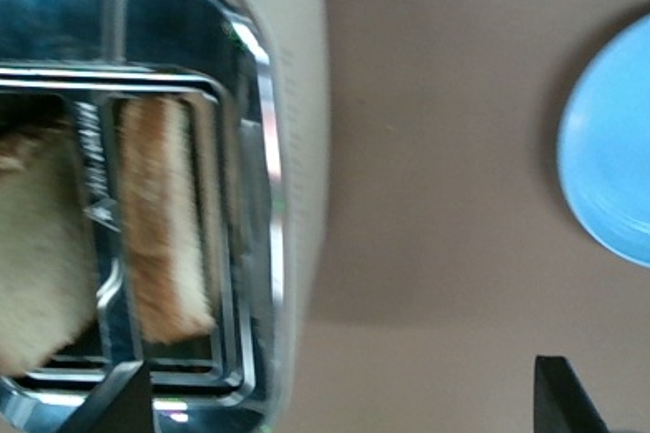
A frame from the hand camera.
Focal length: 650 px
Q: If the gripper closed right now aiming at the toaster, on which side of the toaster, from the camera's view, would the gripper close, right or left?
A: Right.
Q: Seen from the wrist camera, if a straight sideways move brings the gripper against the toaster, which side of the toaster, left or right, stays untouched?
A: Left.
